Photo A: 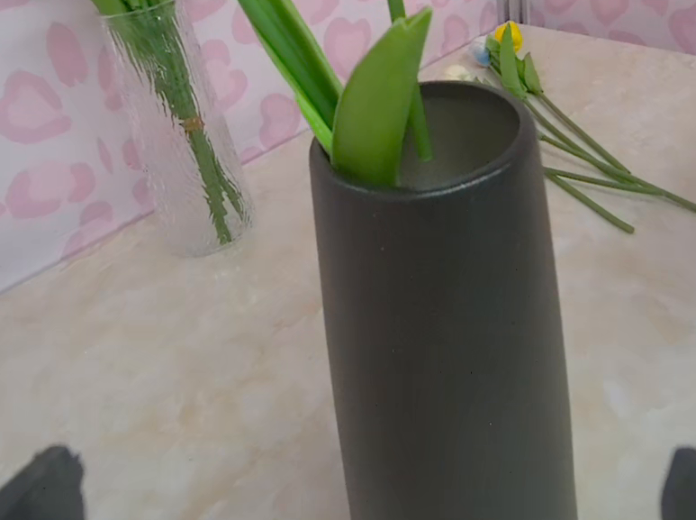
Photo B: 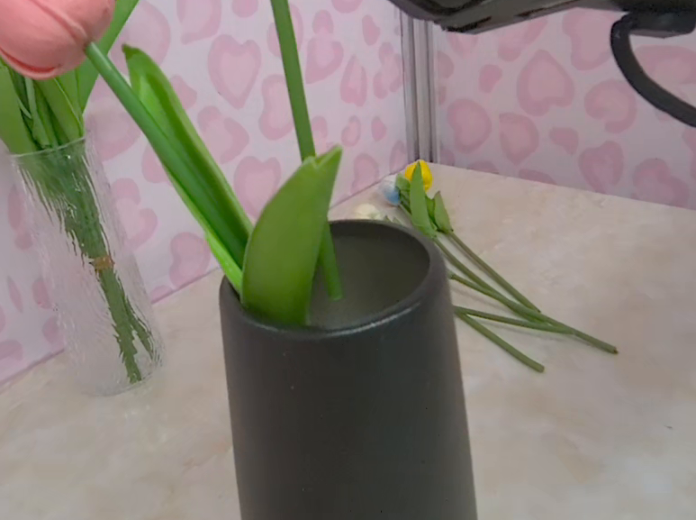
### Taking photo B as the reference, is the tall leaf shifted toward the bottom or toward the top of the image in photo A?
toward the top

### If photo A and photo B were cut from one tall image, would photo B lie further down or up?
up

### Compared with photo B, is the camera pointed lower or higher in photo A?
lower

